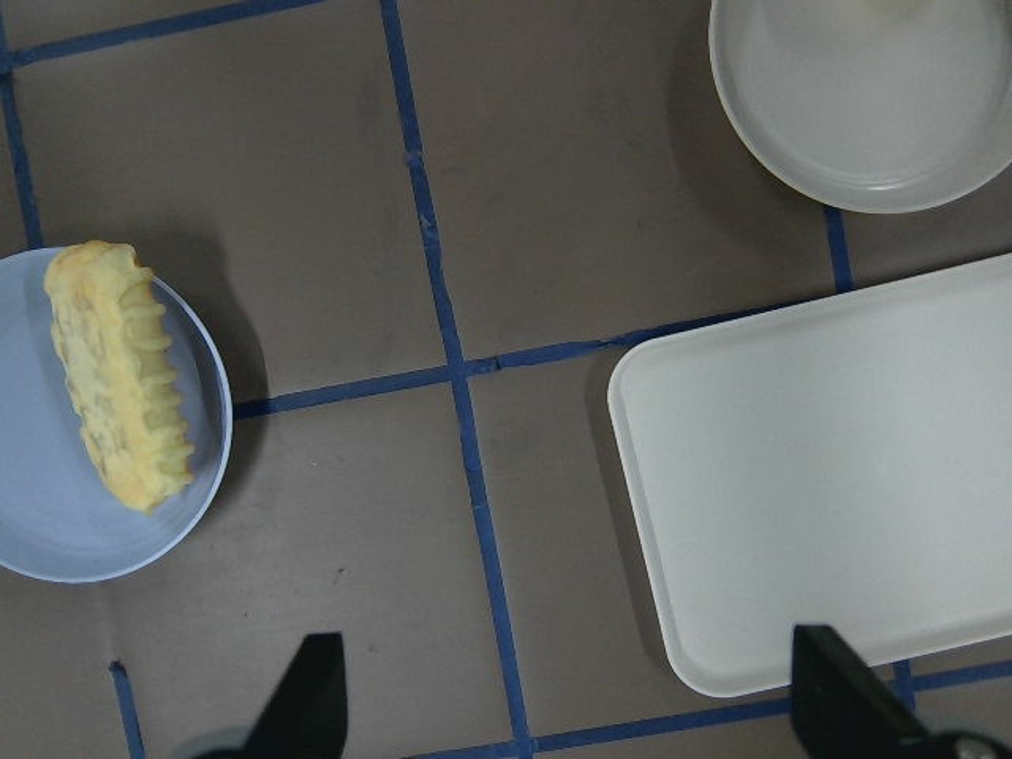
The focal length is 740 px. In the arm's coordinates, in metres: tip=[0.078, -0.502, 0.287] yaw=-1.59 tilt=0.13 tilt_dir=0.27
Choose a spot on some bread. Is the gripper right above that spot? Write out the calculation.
Bread: at (111, 339)
Where the gripper would land: (549, 479)
Offset right in the picture ~ -0.232 m
Offset up in the picture ~ 0.089 m
Picture right, in the arm's axes = (cos(yaw), sin(yaw)) = (cos(-1.59), sin(-1.59)) = (-0.019, -1.000)
Picture up, in the arm's axes = (-sin(yaw), cos(yaw)) = (1.000, -0.019)
Move = offset right * picture right + offset up * picture up = -0.232 * (-0.019, -1.000) + 0.089 * (1.000, -0.019) = (0.093, 0.230) m
New position = tip + move = (0.078, -0.502) + (0.093, 0.230) = (0.171, -0.272) m
Distance to move = sqrt(0.093**2 + 0.230**2) = 0.248 m
Lined up (within 0.02 m)? 0.248 >= 0.02, so no
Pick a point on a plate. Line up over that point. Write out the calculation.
Plate: at (65, 528)
Where the gripper would land: (549, 479)
Offset right in the picture ~ -0.304 m
Offset up in the picture ~ -0.024 m
Picture right, in the arm's axes = (cos(yaw), sin(yaw)) = (cos(-1.59), sin(-1.59)) = (-0.019, -1.000)
Picture up, in the arm's axes = (-sin(yaw), cos(yaw)) = (1.000, -0.019)
Move = offset right * picture right + offset up * picture up = -0.304 * (-0.019, -1.000) + (-0.024) * (1.000, -0.019) = (-0.018, 0.304) m
New position = tip + move = (0.078, -0.502) + (-0.018, 0.304) = (0.060, -0.198) m
Distance to move = sqrt((-0.018)**2 + 0.304**2) = 0.305 m
Lined up already (within 0.02 m)? 0.305 >= 0.02, so no
